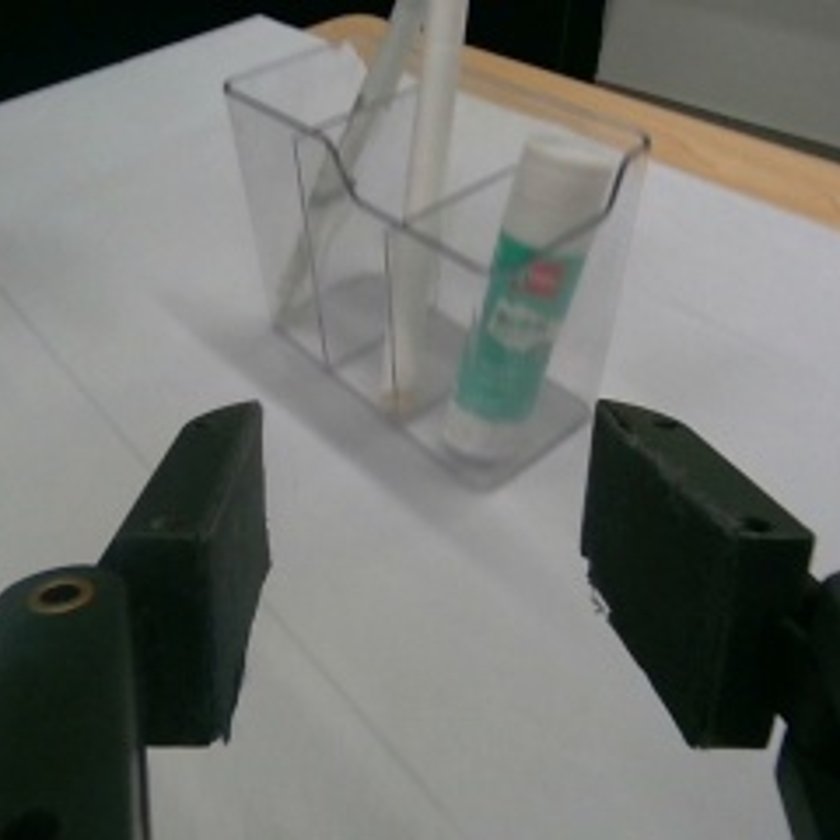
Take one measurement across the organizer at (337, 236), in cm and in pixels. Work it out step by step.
Actual size: about 12.7 cm
Edges: (254, 221), (613, 316)
Apparent size = sqrt((613 - 254)^2 + (316 - 221)^2) = 371 px
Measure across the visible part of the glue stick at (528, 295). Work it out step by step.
Actual size: about 9.7 cm
Edges: (482, 456), (574, 140)
Apparent size = sqrt((574 - 482)^2 + (456 - 140)^2) = 329 px
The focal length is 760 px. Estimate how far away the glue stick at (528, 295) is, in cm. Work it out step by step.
Depth = focal length * actual size / apparent size = 760 * 9.7 / 329 = 22.4 cm
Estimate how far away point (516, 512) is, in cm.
24.1
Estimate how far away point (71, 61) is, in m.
0.88
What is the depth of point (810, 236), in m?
0.34
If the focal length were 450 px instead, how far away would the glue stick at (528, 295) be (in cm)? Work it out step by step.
Depth = focal length * actual size / apparent size = 450 * 9.7 / 329 = 13.3 cm
